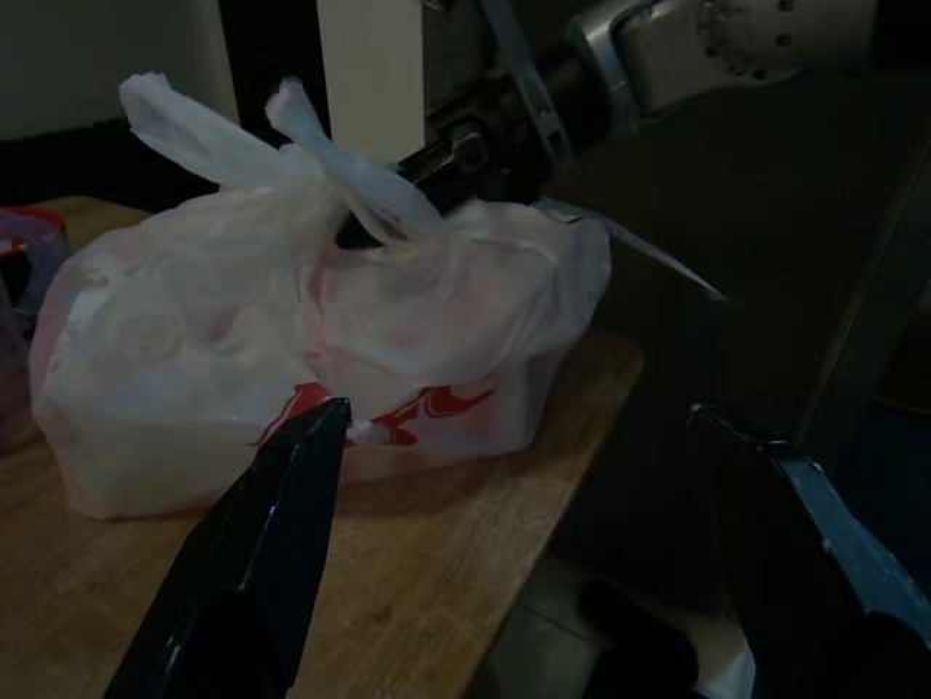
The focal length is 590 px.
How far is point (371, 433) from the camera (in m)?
0.255
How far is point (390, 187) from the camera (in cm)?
23.9
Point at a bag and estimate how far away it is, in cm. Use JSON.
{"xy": [304, 350], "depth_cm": 26.0}
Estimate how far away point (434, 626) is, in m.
0.224
